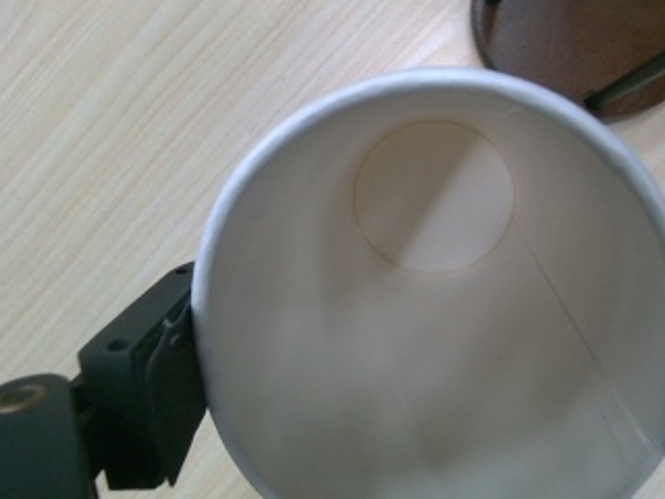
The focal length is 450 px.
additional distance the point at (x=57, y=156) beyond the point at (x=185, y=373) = 16 centimeters.
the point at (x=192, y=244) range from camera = 22 centimeters.
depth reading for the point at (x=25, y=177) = 24 centimeters.
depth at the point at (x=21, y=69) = 23 centimeters.
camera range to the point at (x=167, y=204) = 23 centimeters.
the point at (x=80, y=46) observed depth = 23 centimeters.
